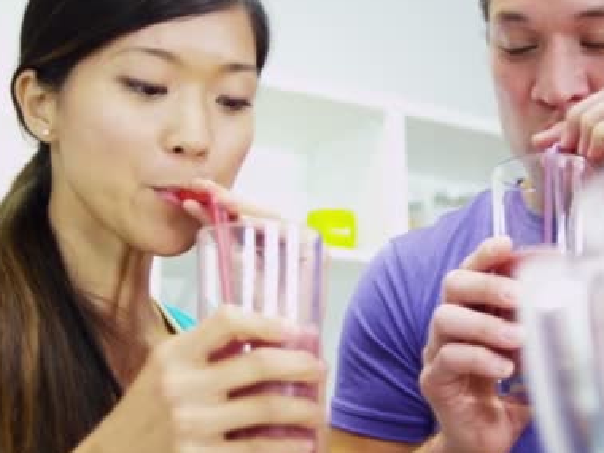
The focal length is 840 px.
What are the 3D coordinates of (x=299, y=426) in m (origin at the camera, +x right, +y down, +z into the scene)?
(0.00, 0.12, 0.50)

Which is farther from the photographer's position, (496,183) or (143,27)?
(143,27)

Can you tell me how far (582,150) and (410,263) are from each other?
1.50 ft

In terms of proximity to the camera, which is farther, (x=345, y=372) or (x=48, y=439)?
(x=345, y=372)

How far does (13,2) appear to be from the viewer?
6.85 feet

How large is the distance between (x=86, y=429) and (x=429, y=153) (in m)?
1.75

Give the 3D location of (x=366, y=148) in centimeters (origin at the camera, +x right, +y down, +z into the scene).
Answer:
(17, -20, 217)

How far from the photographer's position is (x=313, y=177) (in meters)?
2.32

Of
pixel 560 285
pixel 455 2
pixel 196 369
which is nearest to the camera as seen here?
pixel 560 285

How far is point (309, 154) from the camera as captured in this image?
2.35m

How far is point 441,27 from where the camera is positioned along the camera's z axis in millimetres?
2889

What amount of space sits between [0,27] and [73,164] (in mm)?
1323

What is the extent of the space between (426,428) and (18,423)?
53cm

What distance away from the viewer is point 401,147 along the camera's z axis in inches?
84.3

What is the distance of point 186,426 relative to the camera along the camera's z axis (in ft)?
1.52

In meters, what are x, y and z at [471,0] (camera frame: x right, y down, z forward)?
(0.59, -0.79, 2.97)

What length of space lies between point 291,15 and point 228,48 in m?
1.69

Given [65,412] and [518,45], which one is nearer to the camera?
[65,412]

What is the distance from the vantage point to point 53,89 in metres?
0.95

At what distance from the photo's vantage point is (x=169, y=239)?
848 mm

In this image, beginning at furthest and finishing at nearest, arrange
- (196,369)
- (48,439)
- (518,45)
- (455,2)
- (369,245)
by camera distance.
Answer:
1. (455,2)
2. (369,245)
3. (518,45)
4. (48,439)
5. (196,369)

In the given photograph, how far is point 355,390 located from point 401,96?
173 cm

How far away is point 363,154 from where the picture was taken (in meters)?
2.19
